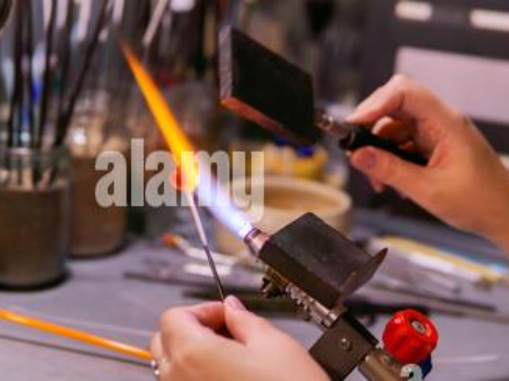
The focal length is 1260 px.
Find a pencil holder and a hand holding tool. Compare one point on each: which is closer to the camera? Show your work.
Pencil holder: at (88, 177), depth ≈ 117.2 cm
Hand holding tool: at (286, 99), depth ≈ 92.3 cm
Comparison: 92.3 < 117.2
Closer: hand holding tool
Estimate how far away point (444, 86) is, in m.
1.342
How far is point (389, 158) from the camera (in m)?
1.038
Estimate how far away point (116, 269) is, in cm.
117.5
